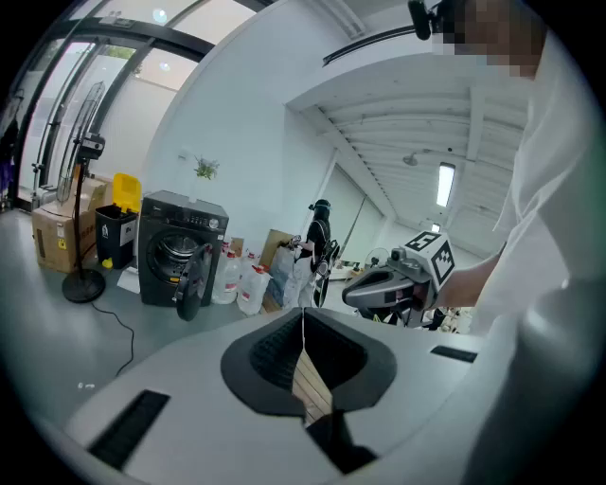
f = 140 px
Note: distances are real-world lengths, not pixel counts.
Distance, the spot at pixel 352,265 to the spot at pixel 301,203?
about 120.4 inches
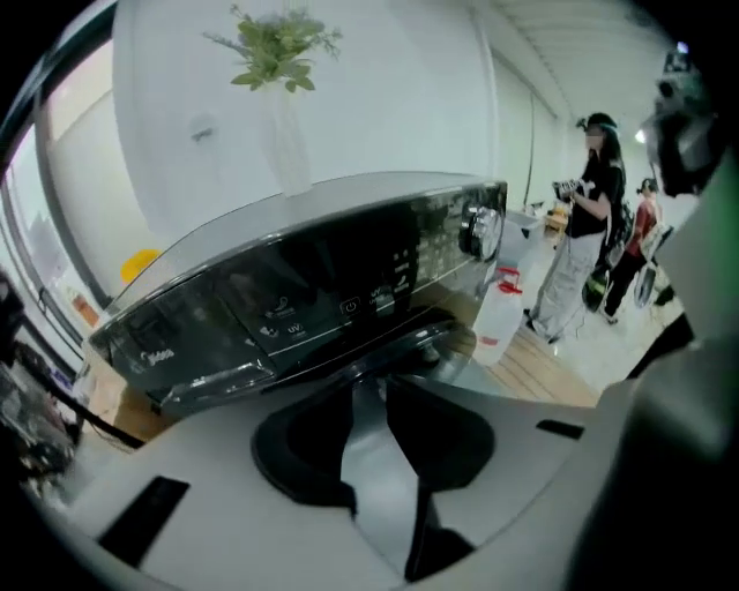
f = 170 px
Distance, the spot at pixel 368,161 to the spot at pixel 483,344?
about 36.4 inches
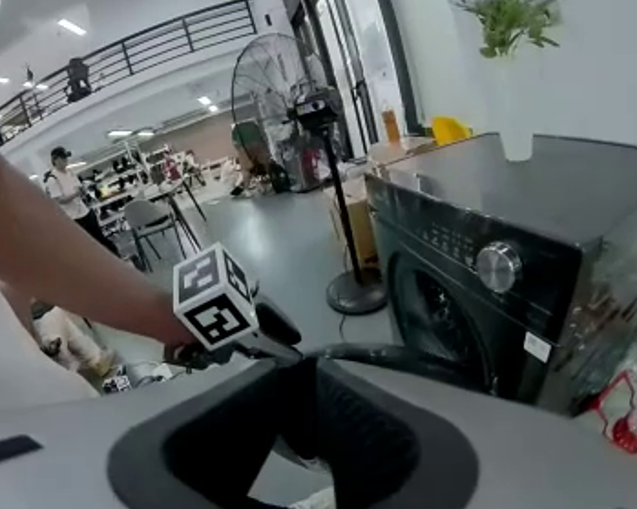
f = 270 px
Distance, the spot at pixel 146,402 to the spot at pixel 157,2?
about 237.7 inches
